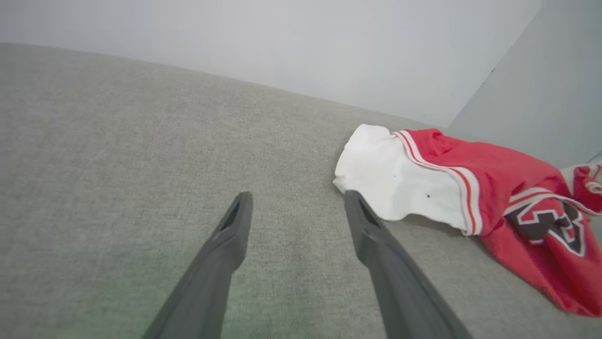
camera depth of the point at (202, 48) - 45 centimetres
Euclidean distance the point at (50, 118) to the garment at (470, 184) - 34 centimetres
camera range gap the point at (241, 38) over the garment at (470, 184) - 26 centimetres
